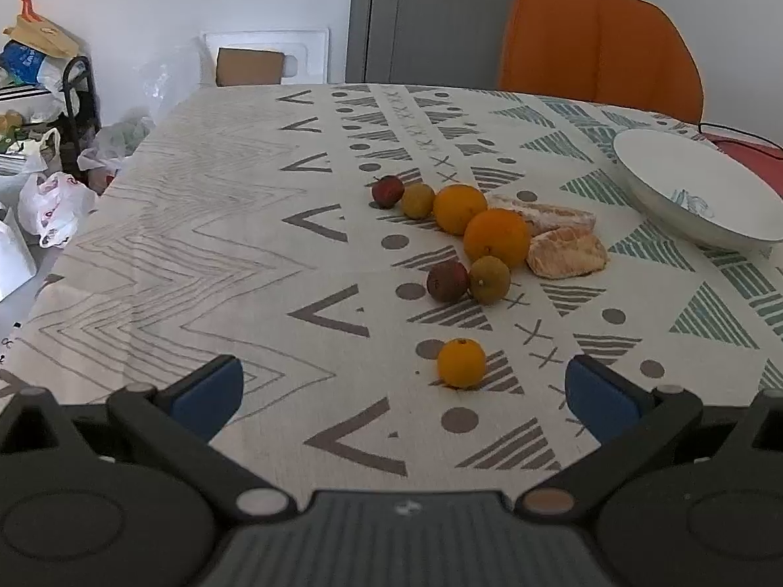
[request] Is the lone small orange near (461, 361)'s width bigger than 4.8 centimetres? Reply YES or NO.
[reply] NO
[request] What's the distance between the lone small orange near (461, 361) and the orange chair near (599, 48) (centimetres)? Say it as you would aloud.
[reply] eighty-six centimetres
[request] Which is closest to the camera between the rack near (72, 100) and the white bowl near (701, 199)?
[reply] the white bowl
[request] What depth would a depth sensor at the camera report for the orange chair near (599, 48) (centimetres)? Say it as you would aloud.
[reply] eighty-seven centimetres
